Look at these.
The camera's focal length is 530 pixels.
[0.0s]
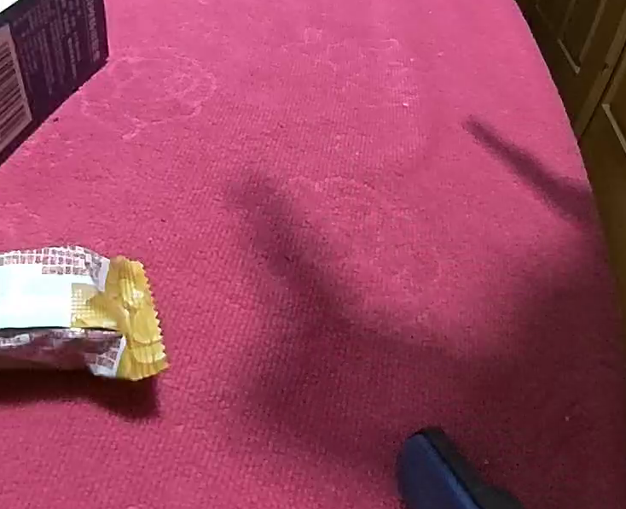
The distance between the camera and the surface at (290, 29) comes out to 22.7 centimeters.
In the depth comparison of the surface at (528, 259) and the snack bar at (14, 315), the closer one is the snack bar at (14, 315).
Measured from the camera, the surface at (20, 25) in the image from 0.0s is 13.2 centimeters away.
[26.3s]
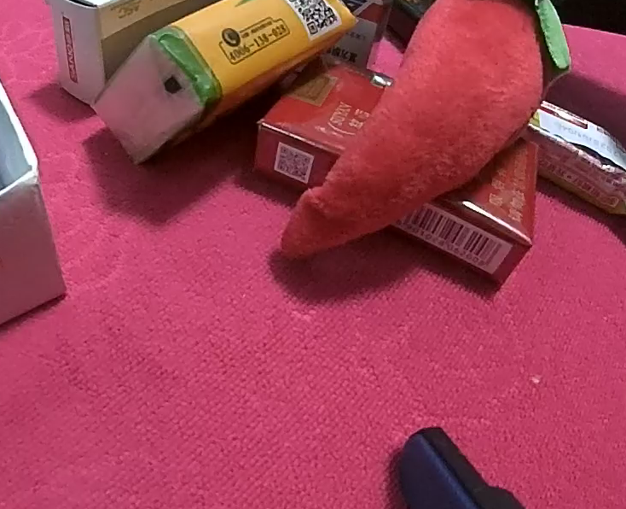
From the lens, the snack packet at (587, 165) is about 17.9 centimeters away.
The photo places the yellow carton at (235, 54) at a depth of 12.7 centimeters.
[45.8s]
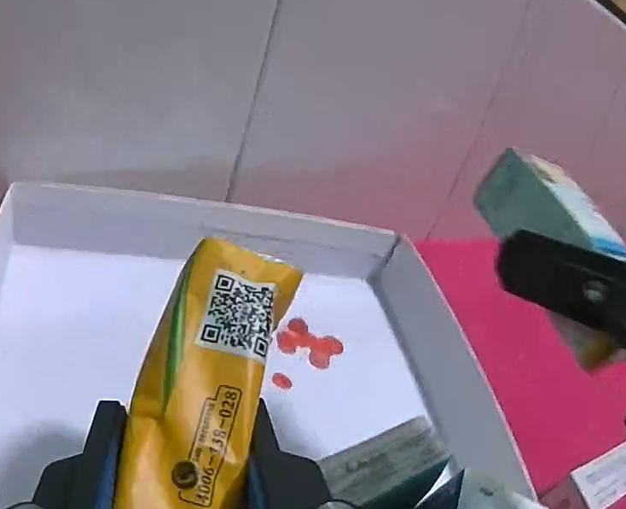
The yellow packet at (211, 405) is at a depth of 9.9 centimeters.
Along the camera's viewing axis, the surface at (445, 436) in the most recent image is 27.9 centimeters out.
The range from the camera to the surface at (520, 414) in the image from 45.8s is 32.3 centimeters.
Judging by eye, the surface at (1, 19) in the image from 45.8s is 19.7 centimeters from the camera.
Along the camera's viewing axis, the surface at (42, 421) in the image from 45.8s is 19.9 centimeters out.
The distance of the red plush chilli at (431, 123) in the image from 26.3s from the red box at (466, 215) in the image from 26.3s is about 3.2 centimeters.
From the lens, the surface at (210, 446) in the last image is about 9.5 centimeters away.
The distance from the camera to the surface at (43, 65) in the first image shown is 15.0 centimeters.
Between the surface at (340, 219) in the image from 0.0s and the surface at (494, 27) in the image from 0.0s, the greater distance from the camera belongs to the surface at (494, 27) in the image from 0.0s.
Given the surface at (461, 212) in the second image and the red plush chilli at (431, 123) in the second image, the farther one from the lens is the surface at (461, 212) in the second image.
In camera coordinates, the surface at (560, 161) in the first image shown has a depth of 20.2 centimeters.
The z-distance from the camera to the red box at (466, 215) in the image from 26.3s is 14.2 centimeters.
